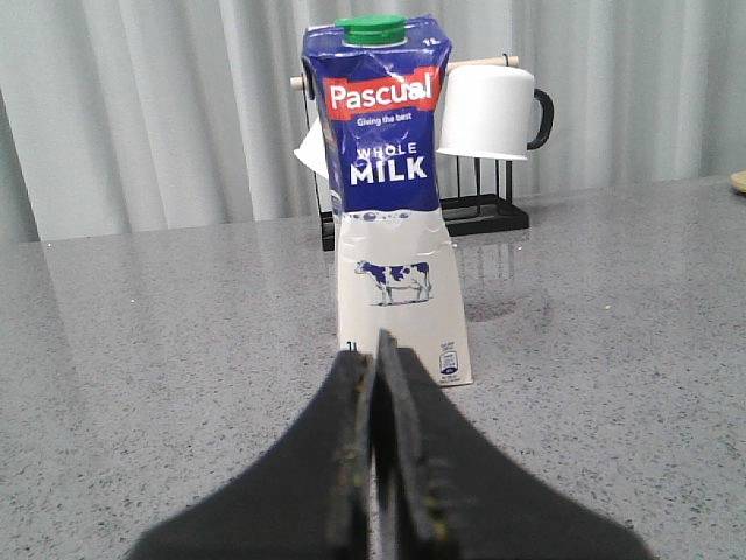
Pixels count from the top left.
Which side should I shove the cup from, left or right, so it slides out of the frame across the closer side edge?
left
If this photo were rotated a quarter turn clockwise, which part would the cup end up in, top or bottom?
bottom
